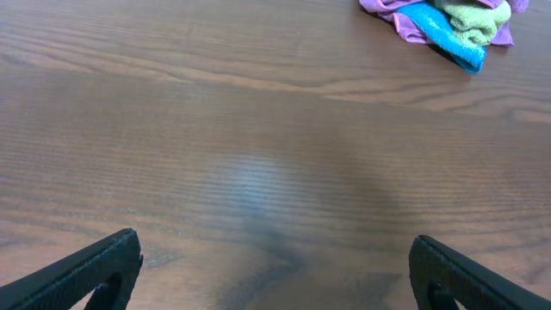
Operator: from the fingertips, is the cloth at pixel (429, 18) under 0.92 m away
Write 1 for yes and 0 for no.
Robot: 1
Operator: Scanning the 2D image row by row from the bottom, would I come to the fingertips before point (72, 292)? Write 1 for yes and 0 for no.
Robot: 0
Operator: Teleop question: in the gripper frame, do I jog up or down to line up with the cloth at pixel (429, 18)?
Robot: up
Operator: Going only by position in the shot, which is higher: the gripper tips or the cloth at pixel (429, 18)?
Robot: the cloth at pixel (429, 18)
